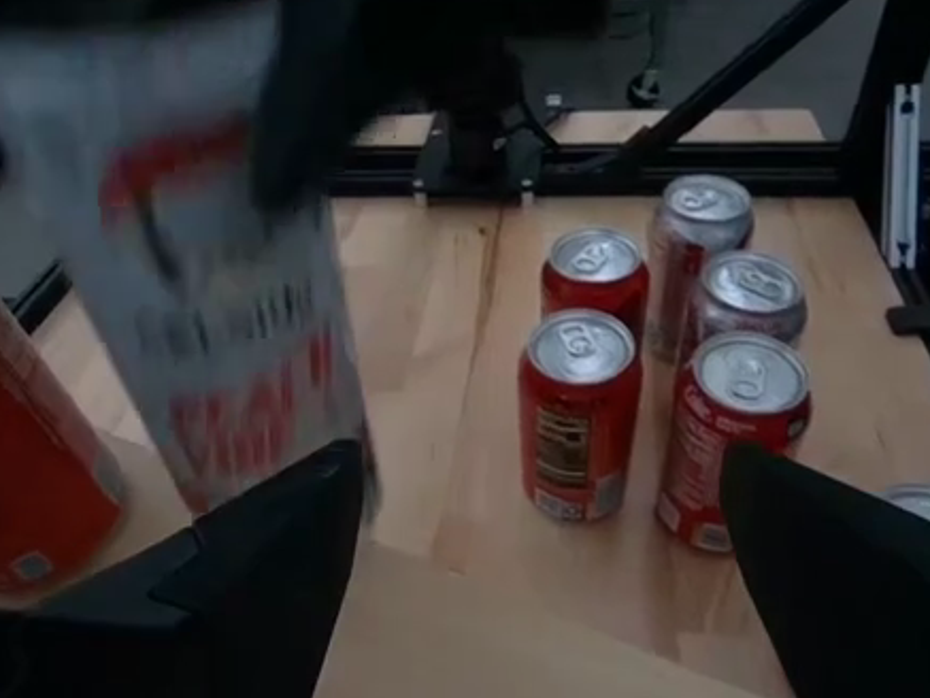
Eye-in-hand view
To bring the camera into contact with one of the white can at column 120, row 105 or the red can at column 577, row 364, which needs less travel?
the white can
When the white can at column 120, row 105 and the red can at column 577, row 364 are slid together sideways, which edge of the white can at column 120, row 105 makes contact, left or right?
right
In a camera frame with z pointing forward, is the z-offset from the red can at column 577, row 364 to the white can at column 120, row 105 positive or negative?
negative
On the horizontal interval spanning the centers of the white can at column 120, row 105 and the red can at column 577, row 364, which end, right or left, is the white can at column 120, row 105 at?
left
